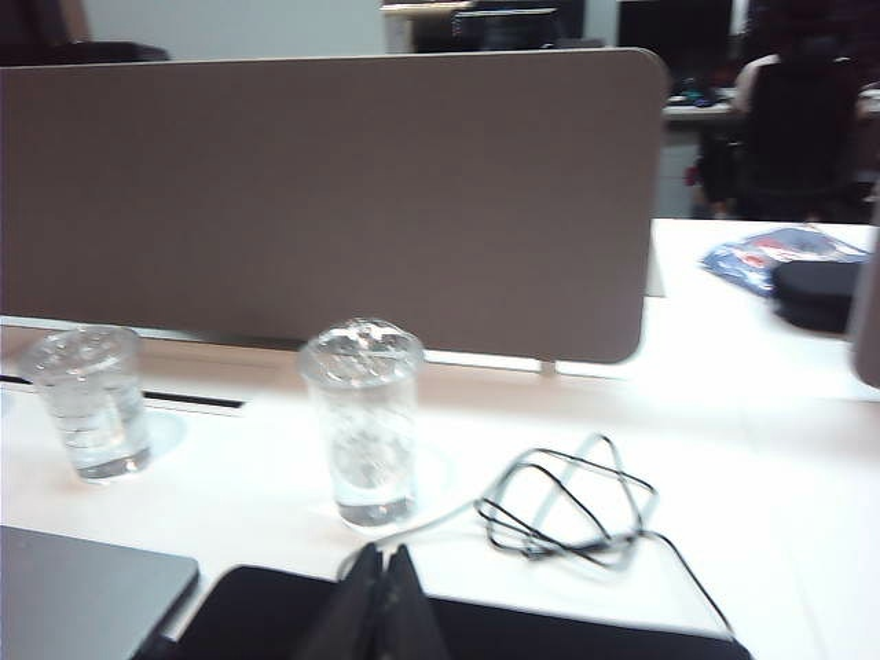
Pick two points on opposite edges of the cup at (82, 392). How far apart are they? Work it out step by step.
Actual size ≈ 13.6 cm
Edge pixels: (76, 328), (92, 479)
Size in the image = √((92 - 76)² + (479 - 328)²) = 152 px
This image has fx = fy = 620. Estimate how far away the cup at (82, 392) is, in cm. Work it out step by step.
Distance from the camera = focal length · actual size / size in the image = 620 · 13.6 / 152 = 55.5 cm
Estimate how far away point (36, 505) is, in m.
0.544
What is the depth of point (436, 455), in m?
0.592
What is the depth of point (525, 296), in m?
0.680
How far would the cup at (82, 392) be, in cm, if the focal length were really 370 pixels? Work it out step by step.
Distance from the camera = focal length · actual size / size in the image = 370 · 13.6 / 152 = 33.1 cm
